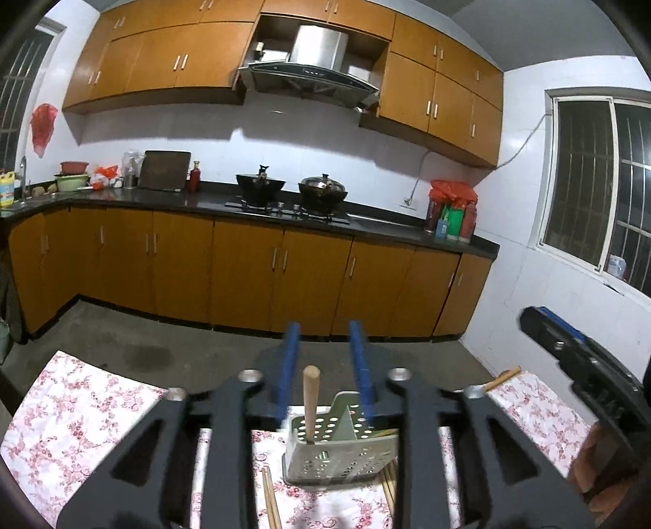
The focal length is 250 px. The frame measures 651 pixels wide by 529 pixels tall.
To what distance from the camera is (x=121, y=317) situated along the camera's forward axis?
1236 mm

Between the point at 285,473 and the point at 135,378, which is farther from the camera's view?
the point at 135,378

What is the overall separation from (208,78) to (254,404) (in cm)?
169.3

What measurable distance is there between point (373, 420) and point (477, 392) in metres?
0.04

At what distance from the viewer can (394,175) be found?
1.87 m

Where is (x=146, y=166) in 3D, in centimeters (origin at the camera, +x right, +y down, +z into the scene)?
(-134.0, -73.5, 143.4)

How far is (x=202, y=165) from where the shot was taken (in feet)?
5.20

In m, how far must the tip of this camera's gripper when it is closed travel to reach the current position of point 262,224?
1.21

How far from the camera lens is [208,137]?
1.53 metres

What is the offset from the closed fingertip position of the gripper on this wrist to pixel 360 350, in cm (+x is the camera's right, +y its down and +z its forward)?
(1.4, -0.2, -3.8)

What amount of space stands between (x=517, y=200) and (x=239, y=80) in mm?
2087

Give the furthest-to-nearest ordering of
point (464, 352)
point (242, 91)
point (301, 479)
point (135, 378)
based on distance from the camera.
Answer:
point (464, 352) > point (242, 91) > point (135, 378) > point (301, 479)

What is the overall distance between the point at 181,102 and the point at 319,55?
1.05m

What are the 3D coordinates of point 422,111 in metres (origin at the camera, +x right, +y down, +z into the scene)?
(0.658, -1.033, 1.380)

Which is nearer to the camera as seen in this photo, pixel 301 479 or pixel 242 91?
pixel 301 479

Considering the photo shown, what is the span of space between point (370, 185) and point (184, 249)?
1.40m

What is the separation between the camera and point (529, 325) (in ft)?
0.39

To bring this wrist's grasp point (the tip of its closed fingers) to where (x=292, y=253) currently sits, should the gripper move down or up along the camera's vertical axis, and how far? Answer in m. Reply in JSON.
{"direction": "up", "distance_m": 0.093}

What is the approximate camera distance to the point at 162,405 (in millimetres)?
53

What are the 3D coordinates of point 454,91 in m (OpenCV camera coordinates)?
(0.955, -1.274, 1.344)

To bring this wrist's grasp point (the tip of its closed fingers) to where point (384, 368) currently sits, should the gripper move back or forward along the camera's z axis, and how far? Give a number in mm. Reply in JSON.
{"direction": "back", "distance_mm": 49}

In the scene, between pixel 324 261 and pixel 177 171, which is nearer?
pixel 324 261

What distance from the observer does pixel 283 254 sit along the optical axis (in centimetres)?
134.1

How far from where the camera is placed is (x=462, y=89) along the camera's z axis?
4.401 ft

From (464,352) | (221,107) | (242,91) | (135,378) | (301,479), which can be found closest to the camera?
(301,479)

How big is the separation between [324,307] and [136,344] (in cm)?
117.0

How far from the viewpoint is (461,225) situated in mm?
1844
